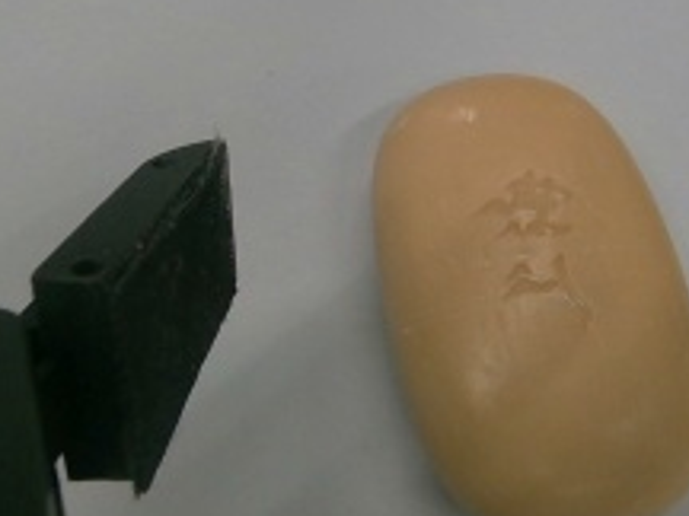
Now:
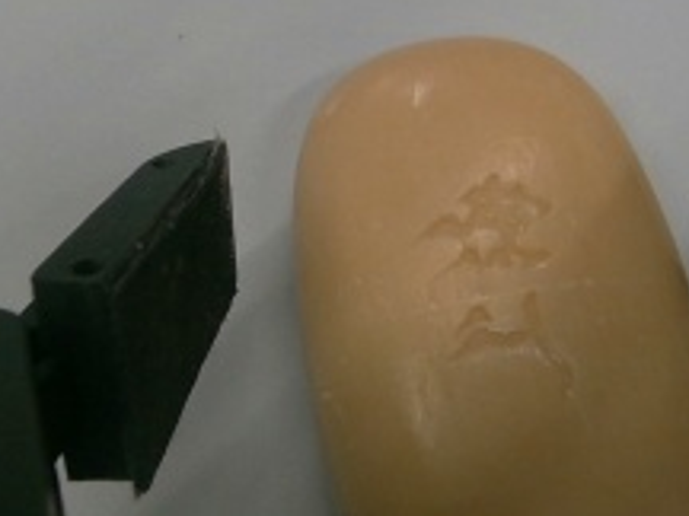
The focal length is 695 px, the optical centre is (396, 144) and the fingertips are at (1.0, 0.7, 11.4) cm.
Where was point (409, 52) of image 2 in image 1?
[459, 84]
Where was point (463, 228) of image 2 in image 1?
[508, 208]
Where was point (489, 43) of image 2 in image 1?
[521, 77]
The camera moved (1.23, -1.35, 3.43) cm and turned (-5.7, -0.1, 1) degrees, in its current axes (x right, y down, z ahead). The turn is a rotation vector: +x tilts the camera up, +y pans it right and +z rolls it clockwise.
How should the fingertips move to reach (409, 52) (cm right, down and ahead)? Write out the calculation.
Match in image 1: (459, 84)
Lens distortion: small
Corrected for the turn = (459, 84) rotated by (5.7, 0.1, -1) degrees = (459, 12)
Shift in x = 459 − 409 = 50 px
Pixels from centre = 459 − 396 = 63 px
Depth = (focal length × move right − pixels from centre × move ahead) ÷ shift = (695 × 1.23 − 63 × 3.43) ÷ 50 = (854.85 − 216.09) ÷ 50 = 638.76 ÷ 50 = 12.8 cm
Right of the camera = (x − centre x) × depth ÷ focal length = (409 − 396) × 12.8 ÷ 695 = 0.2 cm
Down from the camera = (y − centre y) × depth ÷ focal length = (52 − 144) × 12.8 ÷ 695 = -1.7 cm
Offset = (right, down, depth) − fingertips = (0.2, -1.7, 12.8) − (1.0, 0.7, 11.4) = (-0.8, -2.4, 1.4) cm
Between the fingers? no
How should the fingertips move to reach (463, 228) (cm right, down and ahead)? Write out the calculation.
Match in image 1: (508, 208)
Lens distortion: small
Corrected for the turn = (508, 208) rotated by (5.7, 0.1, -1) degrees = (509, 137)
Shift in y = 137 − 228 = -91 px
Pixels from centre = 137 − 144 = -7 px
Depth = (focal length × move down − pixels from centre × move ahead) ÷ shift = (695 × (-1.35) − (-7) × 3.43) ÷ (-91) = (-938.25 − (-24.01)) ÷ (-91) = -914.24 ÷ (-91) = 10.0 cm
Right of the camera = (x − centre x) × depth ÷ focal length = (463 − 396) × 10.0 ÷ 695 = 1.0 cm
Down from the camera = (y − centre y) × depth ÷ focal length = (228 − 144) × 10.0 ÷ 695 = 1.2 cm
Offset = (right, down, depth) − fingertips = (1.0, 1.2, 10.0) − (1.0, 0.7, 11.4) = (0.0, 0.5, -1.4) cm
Between the fingers? yes
